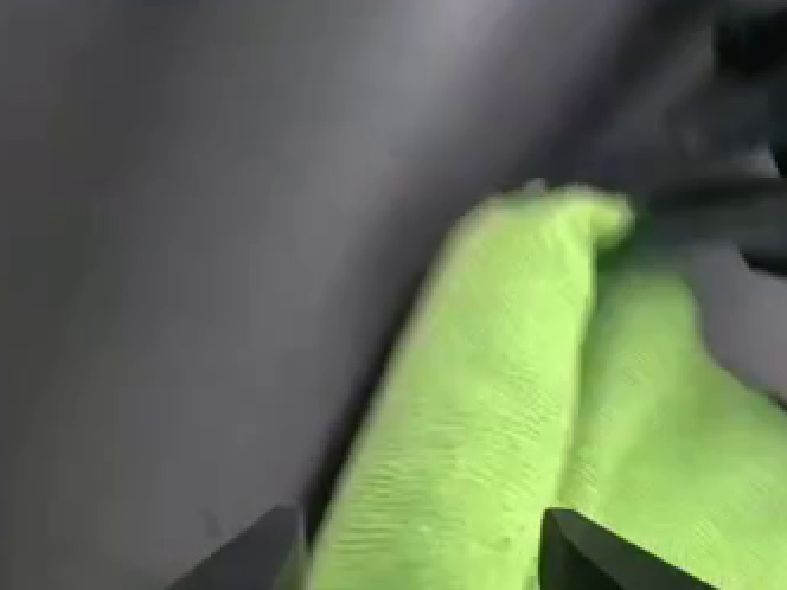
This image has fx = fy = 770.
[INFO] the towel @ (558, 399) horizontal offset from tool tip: 3.6 centimeters right
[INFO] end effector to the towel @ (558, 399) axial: 6.7 centimeters
